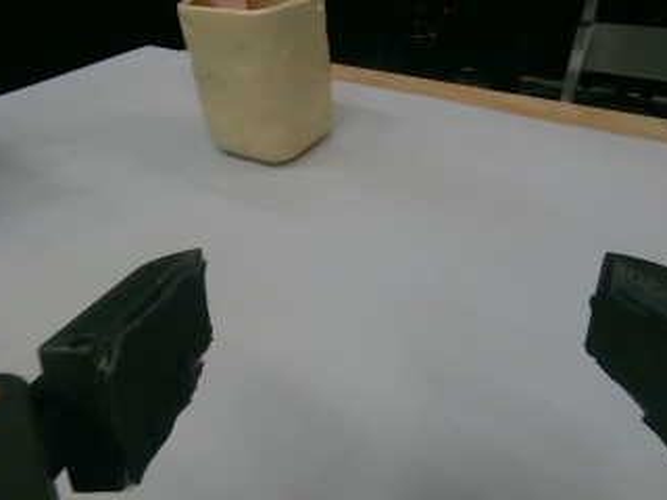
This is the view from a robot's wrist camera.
**Question:** Depth reading at the cup @ column 259, row 73, in cm? Roughly is fine.
**Answer:** 30

**Question:** What's the camera depth reading for the point at column 136, row 401, in cm? Roughly is fine.
**Answer:** 7

**Question:** I want to know how far the point at column 23, row 223 is from the camera. Measure in cm. Roughly is fine.
**Answer:** 32

**Question:** What's the range from the camera to the point at column 9, row 21, in cm? Roughly is fine.
**Answer:** 66

**Question:** How far off is the point at column 490, row 23 from whoever took this picture, in cm? Roughly is fine.
**Answer:** 169

**Question:** Of the two, the point at column 374, row 63 and the point at column 328, row 319, which one is farther back?
**Answer:** point at column 374, row 63

**Question:** What's the range from the camera to the point at column 624, row 65, in cm? Roughly is fine.
**Answer:** 143

